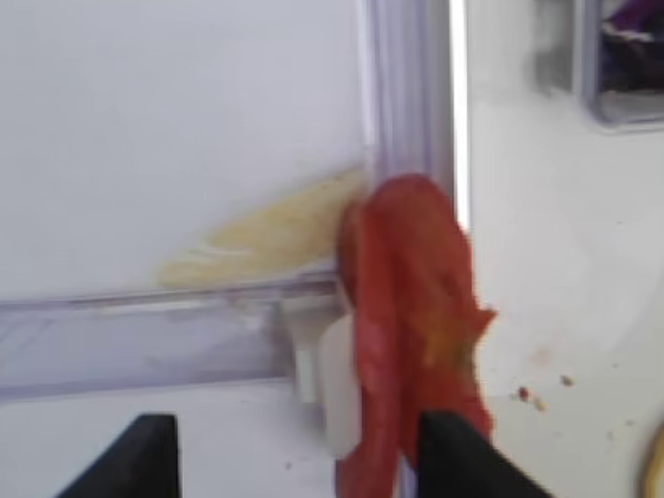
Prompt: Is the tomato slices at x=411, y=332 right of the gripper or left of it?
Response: right

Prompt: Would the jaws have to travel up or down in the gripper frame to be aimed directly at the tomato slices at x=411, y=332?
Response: down

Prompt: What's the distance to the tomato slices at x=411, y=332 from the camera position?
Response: 8.8 inches

